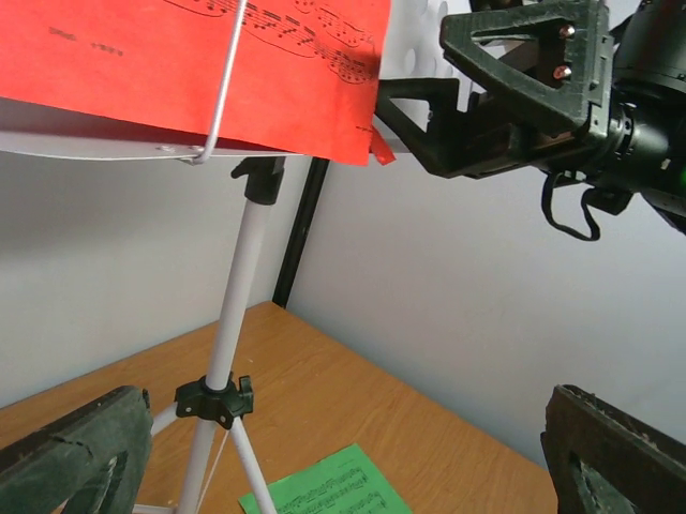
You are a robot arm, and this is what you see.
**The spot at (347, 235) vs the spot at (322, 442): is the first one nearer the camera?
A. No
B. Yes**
A. No

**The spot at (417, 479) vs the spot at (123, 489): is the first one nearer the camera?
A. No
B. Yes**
A. No

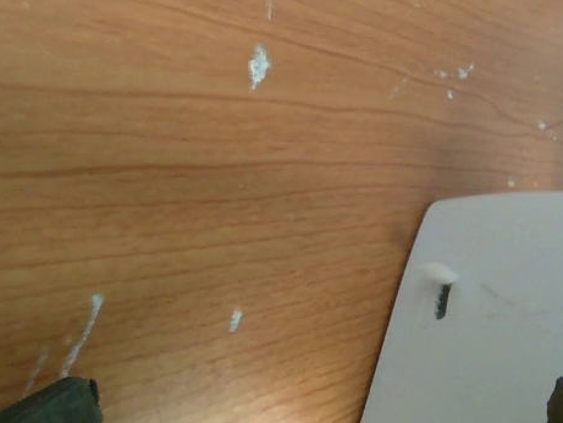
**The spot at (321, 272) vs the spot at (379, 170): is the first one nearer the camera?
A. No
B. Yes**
B. Yes

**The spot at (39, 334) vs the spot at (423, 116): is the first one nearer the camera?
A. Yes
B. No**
A. Yes

